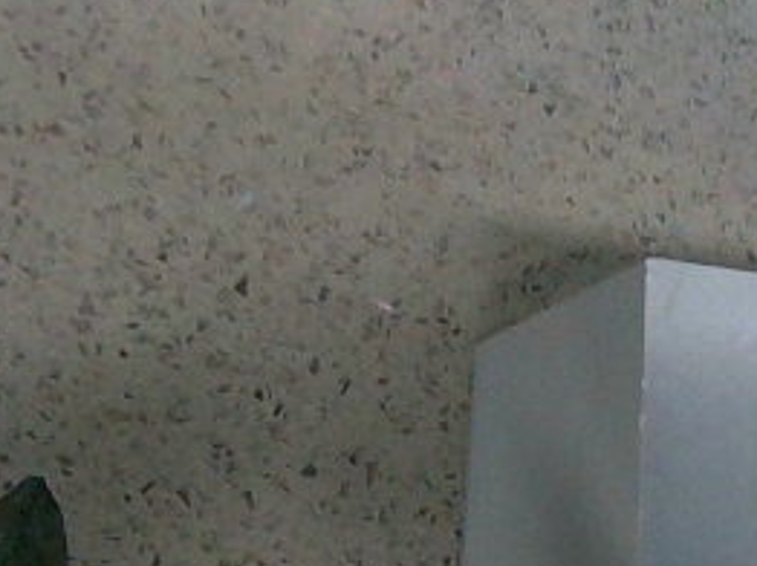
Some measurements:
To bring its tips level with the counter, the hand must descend 4.8 inches.
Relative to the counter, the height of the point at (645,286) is 3.1 inches.
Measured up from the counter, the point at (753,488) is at 3.1 inches.
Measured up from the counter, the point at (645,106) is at 0.0 inches.
